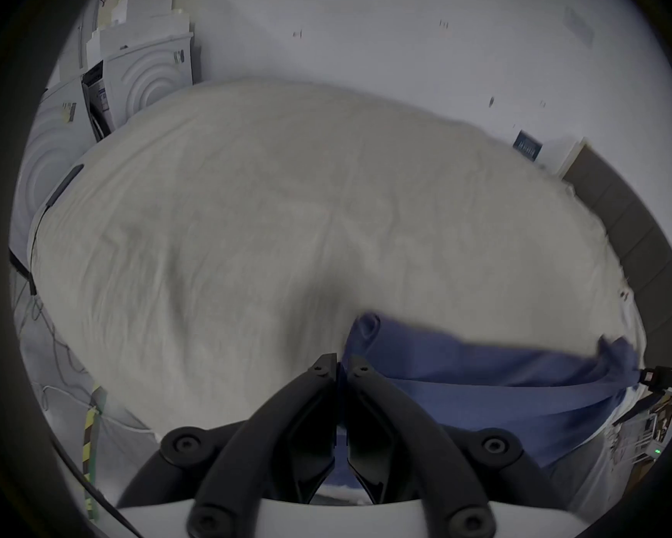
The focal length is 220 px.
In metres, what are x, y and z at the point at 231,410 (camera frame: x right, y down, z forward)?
(-0.080, 0.108, 0.132)

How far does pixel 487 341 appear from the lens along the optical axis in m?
0.190

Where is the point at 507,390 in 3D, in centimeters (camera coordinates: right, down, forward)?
(17.4, 12.7, 15.6)

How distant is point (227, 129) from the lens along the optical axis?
14.21 inches

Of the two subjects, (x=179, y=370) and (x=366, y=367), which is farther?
(x=179, y=370)

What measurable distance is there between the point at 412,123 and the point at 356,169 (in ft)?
1.304

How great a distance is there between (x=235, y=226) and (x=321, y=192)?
118mm

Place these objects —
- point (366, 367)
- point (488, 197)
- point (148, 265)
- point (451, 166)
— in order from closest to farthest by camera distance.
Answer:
1. point (366, 367)
2. point (148, 265)
3. point (488, 197)
4. point (451, 166)

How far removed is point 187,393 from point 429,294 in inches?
9.52

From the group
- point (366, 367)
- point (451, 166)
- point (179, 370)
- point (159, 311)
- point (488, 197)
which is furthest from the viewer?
point (451, 166)

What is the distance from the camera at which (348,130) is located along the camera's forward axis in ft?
1.323

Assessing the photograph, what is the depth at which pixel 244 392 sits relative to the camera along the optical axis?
0.142 metres

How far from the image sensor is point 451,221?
283 millimetres

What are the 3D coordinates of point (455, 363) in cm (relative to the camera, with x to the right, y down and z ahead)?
(10.9, 8.8, 17.0)

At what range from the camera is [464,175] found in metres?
0.378

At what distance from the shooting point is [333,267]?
0.699 feet

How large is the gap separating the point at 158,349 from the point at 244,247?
5.21 inches

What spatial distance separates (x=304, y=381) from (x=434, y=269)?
0.197 metres

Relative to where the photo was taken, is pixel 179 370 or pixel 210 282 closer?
pixel 179 370

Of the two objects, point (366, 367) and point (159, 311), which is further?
point (159, 311)

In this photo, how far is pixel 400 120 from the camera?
0.518 m

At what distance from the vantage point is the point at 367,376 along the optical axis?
8.6cm

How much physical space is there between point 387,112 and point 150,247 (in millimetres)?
702
